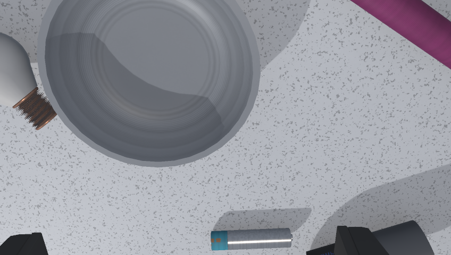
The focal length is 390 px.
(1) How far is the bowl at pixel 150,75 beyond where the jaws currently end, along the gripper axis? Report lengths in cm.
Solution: 10.1 centimeters.
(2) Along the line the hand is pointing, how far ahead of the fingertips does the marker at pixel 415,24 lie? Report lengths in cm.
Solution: 9.2 centimeters.
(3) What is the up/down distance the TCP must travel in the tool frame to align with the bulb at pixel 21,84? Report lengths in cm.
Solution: Up by 0.5 centimeters.
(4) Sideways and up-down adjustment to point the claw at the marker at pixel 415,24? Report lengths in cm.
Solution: Right by 8.3 centimeters, then up by 2.8 centimeters.
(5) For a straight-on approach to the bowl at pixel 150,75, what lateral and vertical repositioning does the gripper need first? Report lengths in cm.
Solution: Left by 2.6 centimeters, then up by 0.3 centimeters.
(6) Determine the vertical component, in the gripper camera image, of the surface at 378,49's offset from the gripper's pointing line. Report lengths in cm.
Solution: Up by 1.4 centimeters.
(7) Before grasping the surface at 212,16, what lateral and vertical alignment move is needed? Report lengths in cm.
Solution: Right by 0.2 centimeters, then up by 3.0 centimeters.
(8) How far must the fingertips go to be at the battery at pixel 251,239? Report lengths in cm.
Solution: 13.4 centimeters.
